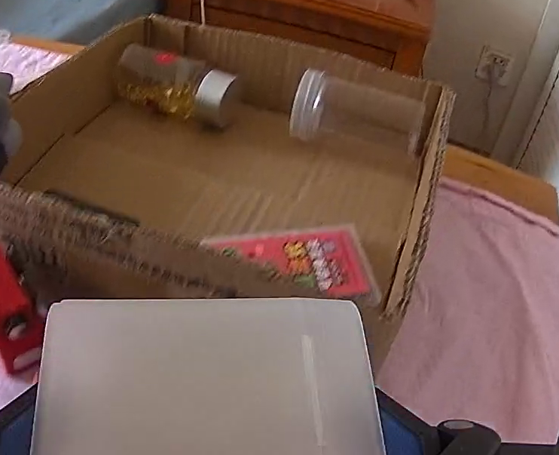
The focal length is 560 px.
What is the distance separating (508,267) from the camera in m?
0.367

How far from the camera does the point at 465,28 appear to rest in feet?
4.077

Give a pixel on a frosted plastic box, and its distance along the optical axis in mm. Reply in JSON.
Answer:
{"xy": [208, 409], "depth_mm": 110}

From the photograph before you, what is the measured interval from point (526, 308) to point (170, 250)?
23.9 cm

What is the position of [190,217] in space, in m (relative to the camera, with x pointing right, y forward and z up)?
(-0.054, 0.337, 0.006)

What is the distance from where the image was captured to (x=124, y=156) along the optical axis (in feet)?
1.241

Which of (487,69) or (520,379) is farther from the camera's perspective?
(487,69)

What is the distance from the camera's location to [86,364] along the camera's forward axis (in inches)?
4.41

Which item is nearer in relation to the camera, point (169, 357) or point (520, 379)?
point (169, 357)

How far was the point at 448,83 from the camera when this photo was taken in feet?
4.414

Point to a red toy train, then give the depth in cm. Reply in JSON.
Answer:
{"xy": [1, 307], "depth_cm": 23.1}

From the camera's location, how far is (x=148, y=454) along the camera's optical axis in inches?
4.07

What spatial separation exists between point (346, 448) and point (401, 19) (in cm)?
89.9

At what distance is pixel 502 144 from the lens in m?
1.380

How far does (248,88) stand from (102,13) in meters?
0.513

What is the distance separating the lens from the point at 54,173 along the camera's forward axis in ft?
1.156

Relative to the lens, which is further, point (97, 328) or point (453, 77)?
point (453, 77)

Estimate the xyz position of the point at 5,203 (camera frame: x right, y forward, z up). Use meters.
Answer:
(-0.129, 0.243, 0.013)

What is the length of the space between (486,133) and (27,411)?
1.452 m
